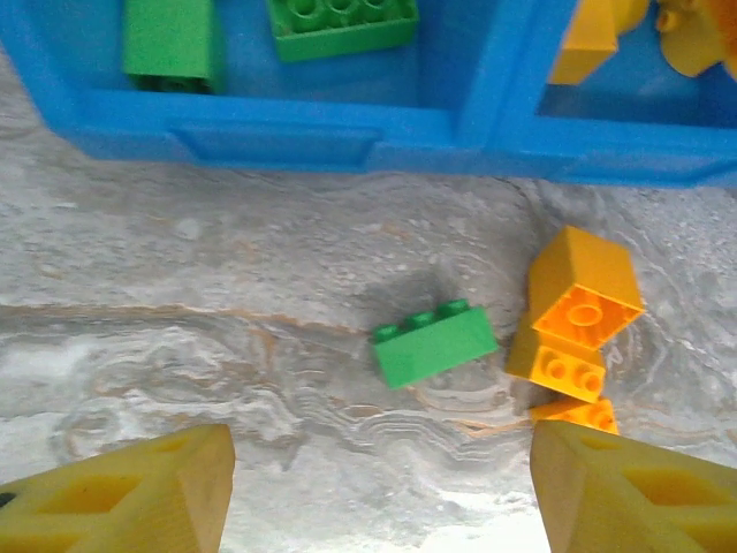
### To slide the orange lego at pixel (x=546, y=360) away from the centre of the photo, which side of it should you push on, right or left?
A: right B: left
B

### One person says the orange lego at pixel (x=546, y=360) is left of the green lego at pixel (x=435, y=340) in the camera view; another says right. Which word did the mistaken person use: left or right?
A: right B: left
B

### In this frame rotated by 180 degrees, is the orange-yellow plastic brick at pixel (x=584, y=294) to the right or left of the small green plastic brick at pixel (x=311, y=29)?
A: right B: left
B

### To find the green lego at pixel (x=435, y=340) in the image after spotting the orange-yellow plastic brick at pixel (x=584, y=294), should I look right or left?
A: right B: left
B

